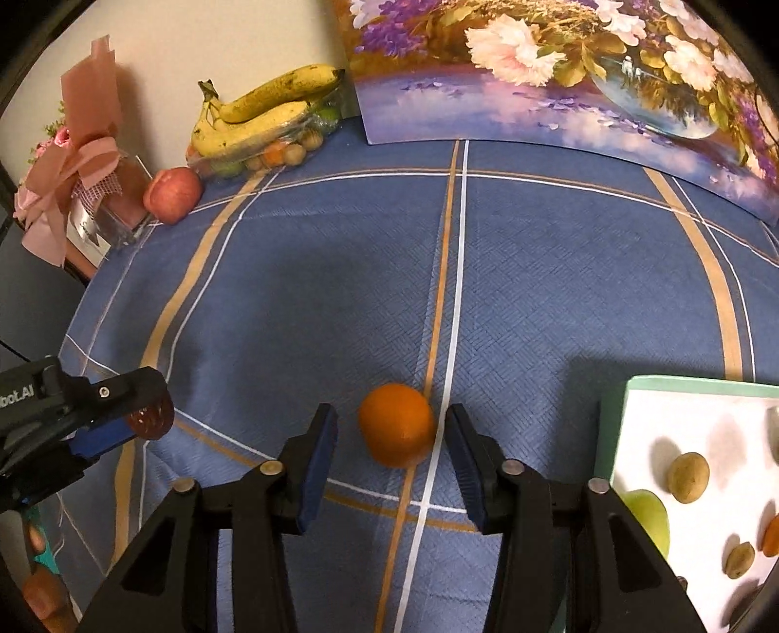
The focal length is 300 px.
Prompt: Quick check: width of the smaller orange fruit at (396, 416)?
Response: The real width of the smaller orange fruit at (396, 416) is roughly 0.028 m.

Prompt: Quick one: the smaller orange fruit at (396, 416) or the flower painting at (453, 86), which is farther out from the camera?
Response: From the camera's viewpoint, the farther of the flower painting at (453, 86) and the smaller orange fruit at (396, 416) is the flower painting.

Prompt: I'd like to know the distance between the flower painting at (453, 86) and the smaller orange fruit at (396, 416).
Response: The smaller orange fruit at (396, 416) lies at a distance from the flower painting at (453, 86) of about 0.272 m.

